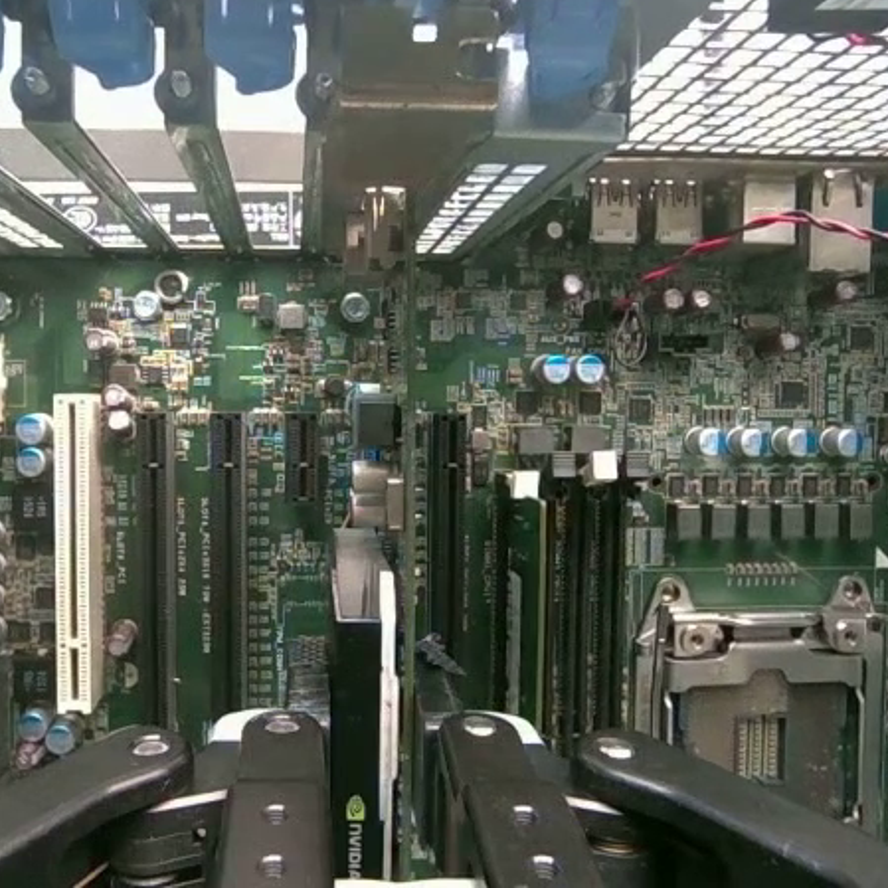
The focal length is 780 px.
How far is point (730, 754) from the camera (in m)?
0.23
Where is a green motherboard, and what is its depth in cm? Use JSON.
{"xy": [234, 394], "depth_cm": 22.1}
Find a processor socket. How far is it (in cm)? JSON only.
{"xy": [758, 693], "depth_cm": 22.8}
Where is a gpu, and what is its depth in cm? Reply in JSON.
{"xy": [360, 693], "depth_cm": 12.1}
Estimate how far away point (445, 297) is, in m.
0.22
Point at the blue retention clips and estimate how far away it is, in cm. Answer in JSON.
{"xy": [95, 6], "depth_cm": 9.5}
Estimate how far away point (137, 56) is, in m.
0.10
